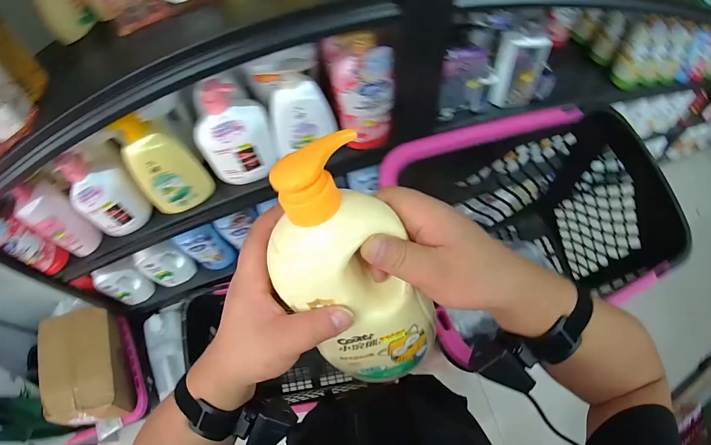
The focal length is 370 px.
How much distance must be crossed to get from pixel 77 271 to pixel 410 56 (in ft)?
2.67

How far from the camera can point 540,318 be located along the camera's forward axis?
243 millimetres

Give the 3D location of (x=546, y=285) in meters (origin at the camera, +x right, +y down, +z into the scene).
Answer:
(0.140, 0.044, 0.244)

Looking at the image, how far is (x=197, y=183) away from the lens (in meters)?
0.63

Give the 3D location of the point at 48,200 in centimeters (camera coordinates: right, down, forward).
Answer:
(-55.2, -5.0, 49.5)

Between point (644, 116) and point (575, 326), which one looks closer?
point (575, 326)

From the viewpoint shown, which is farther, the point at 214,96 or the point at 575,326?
the point at 214,96

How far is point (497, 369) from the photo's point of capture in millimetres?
263

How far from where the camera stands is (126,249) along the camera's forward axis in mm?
703

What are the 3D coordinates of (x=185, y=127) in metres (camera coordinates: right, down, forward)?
(-0.317, -0.180, 0.626)

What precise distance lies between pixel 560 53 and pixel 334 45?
675 mm

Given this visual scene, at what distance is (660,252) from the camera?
0.57 m

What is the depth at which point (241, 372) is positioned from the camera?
0.26 metres

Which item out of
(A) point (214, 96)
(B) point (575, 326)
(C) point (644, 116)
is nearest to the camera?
(B) point (575, 326)

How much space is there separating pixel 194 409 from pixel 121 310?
85.1 centimetres

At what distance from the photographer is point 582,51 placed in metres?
0.80

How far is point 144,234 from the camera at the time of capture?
0.69 metres

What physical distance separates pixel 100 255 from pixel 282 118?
0.51m

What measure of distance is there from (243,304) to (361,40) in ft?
1.36

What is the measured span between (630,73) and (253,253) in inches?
38.73

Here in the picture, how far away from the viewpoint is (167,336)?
936 millimetres

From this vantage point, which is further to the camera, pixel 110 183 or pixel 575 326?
pixel 110 183

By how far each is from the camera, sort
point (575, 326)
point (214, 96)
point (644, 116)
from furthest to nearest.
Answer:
point (644, 116), point (214, 96), point (575, 326)
